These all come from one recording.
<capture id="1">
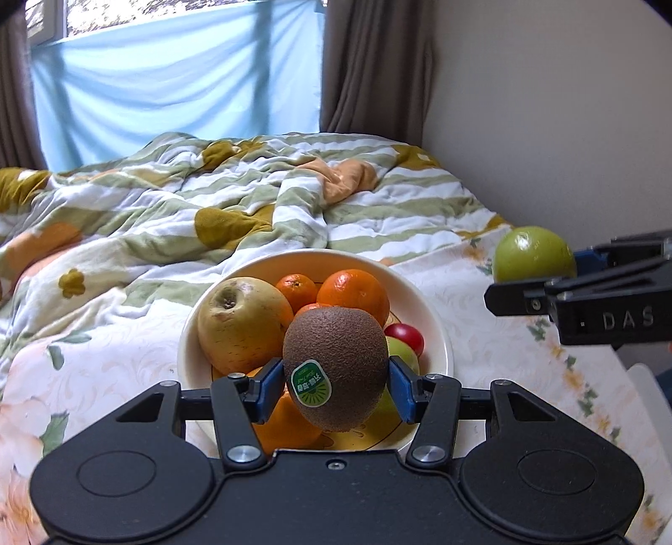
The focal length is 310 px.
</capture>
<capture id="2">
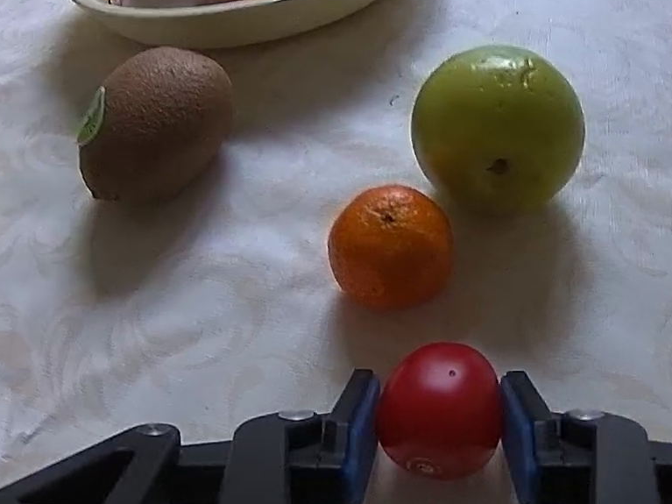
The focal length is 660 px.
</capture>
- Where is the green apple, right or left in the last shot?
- right
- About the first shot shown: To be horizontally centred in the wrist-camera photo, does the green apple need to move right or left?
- left
